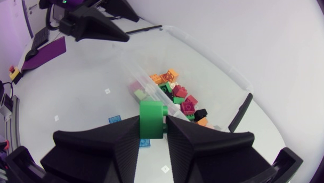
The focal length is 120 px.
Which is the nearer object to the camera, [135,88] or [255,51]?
[135,88]

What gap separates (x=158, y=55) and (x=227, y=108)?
0.24m

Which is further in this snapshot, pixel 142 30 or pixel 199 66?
pixel 199 66

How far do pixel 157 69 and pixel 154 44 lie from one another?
0.10 meters

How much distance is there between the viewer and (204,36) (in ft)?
1.68

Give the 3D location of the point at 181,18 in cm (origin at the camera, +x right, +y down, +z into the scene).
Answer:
(10.7, -37.7, 55.1)

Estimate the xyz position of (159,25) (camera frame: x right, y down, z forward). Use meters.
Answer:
(-0.003, -0.175, 0.293)

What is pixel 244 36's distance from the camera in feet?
1.20

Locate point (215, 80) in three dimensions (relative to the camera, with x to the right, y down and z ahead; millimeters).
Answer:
(130, -26, 277)

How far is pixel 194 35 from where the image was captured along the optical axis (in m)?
0.55

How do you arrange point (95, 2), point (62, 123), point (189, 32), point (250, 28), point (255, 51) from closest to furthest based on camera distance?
1. point (95, 2)
2. point (62, 123)
3. point (250, 28)
4. point (255, 51)
5. point (189, 32)

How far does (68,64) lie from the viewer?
40.4cm

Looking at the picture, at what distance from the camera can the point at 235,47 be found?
42.1 cm

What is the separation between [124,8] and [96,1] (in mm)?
63

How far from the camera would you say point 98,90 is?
0.35m

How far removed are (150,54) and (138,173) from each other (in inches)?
12.46

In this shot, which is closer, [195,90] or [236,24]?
[195,90]

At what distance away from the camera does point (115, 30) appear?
14.7 centimetres

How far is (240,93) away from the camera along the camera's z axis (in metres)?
0.23

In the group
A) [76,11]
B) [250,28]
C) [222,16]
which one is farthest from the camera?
[222,16]

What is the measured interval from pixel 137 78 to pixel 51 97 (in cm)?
37.0

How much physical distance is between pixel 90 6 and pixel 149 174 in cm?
35.2

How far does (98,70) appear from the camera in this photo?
40.5 centimetres
